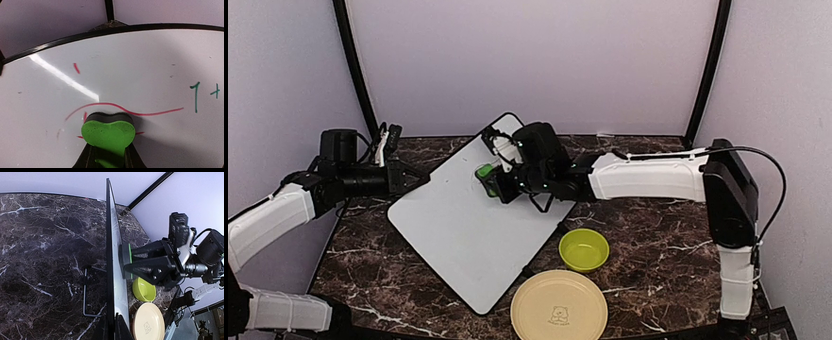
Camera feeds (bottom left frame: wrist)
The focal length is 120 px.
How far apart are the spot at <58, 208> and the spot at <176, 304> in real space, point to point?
It's about 0.772 m.
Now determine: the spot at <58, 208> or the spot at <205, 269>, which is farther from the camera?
Farther: the spot at <58, 208>
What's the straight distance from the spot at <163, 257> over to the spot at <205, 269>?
About 0.133 m apart.
